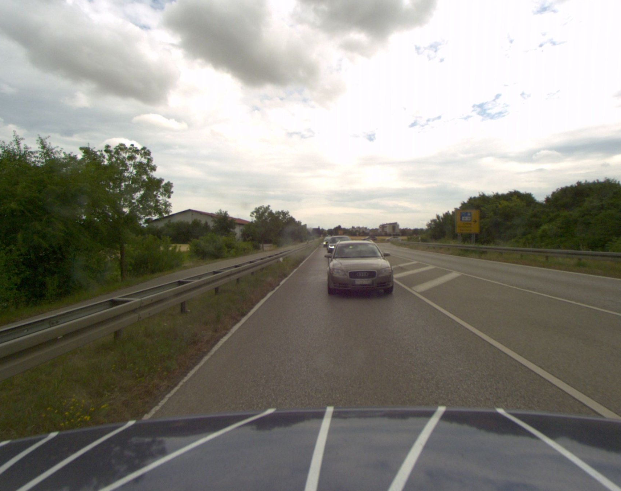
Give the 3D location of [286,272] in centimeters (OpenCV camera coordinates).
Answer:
(-98, 122, 1494)

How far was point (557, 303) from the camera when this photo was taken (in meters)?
7.14

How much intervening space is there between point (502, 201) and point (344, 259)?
3121 centimetres

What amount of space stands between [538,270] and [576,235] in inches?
647

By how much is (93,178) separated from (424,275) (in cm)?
1206

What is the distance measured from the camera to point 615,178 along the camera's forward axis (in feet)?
92.3

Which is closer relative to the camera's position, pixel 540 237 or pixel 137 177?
pixel 137 177

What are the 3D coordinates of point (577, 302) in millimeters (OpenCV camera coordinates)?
(6152, 1311, 7187)

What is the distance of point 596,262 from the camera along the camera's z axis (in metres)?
11.4

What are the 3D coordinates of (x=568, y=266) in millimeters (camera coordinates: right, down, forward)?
(10482, 835, 12704)

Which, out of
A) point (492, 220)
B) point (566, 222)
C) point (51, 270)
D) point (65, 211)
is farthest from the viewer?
point (492, 220)

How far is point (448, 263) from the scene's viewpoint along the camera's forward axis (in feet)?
59.5

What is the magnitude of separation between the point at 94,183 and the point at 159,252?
26.5 feet

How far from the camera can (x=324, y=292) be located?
32.8 ft

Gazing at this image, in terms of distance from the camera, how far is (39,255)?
31.3 ft

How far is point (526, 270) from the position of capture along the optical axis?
1368 cm

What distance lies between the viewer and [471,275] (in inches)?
498

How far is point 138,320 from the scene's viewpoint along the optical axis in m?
4.64

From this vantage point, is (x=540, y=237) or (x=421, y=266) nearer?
(x=421, y=266)

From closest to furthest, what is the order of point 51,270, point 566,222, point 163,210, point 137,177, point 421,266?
point 51,270, point 137,177, point 163,210, point 421,266, point 566,222

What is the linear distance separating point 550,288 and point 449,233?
35.7m

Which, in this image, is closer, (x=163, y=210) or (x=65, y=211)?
(x=65, y=211)

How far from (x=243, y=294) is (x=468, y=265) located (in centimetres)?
1273
